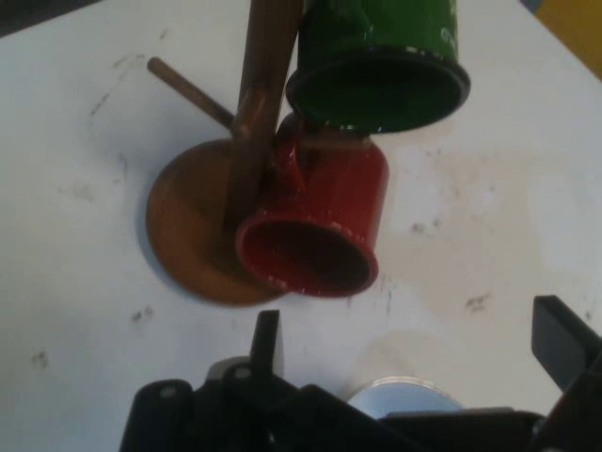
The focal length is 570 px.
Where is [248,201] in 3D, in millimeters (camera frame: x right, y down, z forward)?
(-37, -17, 397)

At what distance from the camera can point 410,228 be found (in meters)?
0.505

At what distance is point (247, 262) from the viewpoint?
0.399 meters

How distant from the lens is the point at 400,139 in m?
0.546

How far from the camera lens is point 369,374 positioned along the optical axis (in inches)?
17.33

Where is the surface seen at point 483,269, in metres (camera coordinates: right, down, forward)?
(0.159, 0.039, 0.500)

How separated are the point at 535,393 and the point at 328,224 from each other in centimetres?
24.6

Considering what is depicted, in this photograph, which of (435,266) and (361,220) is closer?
(361,220)

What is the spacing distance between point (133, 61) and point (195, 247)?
0.652ft

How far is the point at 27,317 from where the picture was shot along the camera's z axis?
41.0 centimetres

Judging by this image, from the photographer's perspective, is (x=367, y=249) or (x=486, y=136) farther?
(x=486, y=136)

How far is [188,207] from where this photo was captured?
45.2 cm

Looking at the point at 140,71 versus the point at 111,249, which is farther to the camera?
the point at 140,71

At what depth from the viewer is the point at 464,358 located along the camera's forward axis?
46.1cm

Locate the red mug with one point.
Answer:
[314,221]

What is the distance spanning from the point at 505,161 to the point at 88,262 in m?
0.391

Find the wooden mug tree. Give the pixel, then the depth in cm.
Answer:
(193, 226), 44.6 cm

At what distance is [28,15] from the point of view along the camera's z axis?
52.4cm

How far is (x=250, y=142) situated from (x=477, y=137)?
30.7 cm
